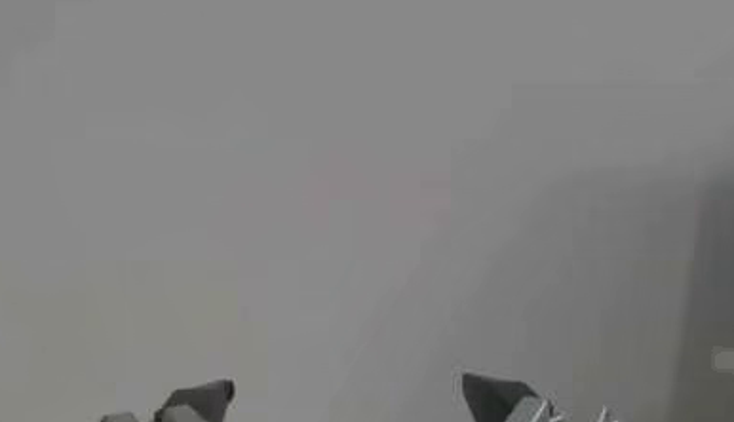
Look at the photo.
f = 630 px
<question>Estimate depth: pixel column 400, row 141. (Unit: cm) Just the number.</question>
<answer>54.5</answer>
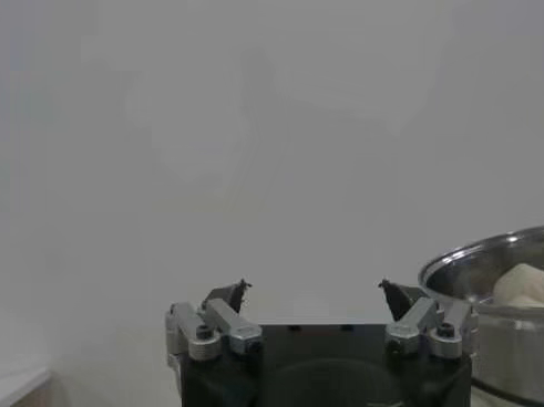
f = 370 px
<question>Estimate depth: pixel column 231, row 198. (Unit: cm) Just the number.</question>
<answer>64.6</answer>
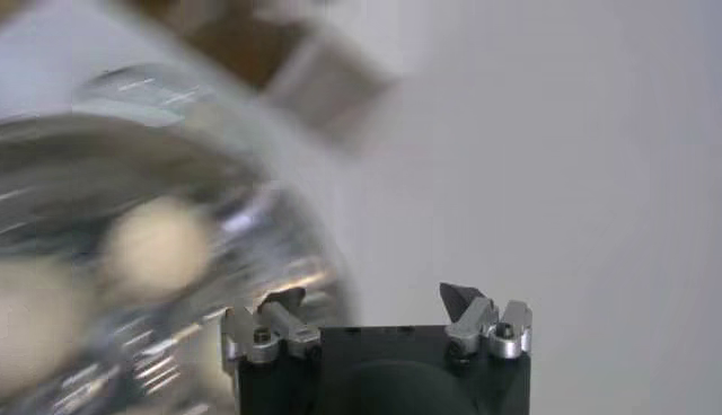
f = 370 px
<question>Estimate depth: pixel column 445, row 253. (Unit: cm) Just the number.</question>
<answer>54.9</answer>
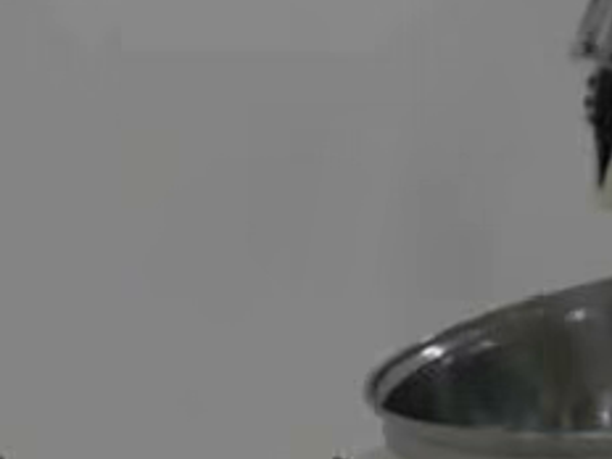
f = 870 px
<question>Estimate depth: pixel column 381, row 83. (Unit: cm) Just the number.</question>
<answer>68.4</answer>
